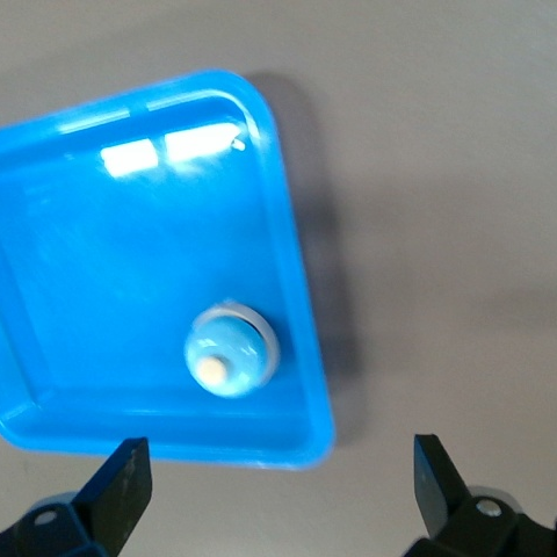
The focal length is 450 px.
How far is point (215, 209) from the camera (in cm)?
30.0
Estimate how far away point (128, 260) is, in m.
0.336
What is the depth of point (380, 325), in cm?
29.4
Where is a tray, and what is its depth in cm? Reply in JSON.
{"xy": [298, 290], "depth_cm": 26.8}
